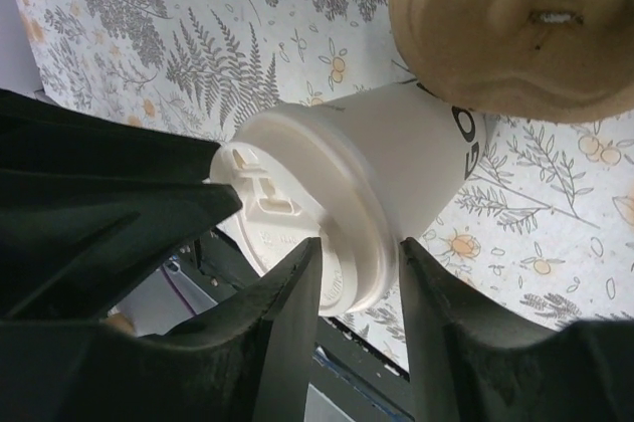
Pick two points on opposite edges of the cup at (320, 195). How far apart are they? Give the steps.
Physical size ~ 10.3 cm
Edges: (266, 272), (400, 85)
Apparent size = sqrt((400 - 266)**2 + (272 - 85)**2) = 230 px
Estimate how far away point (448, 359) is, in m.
0.06
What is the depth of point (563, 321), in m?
0.25
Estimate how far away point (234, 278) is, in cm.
49.0
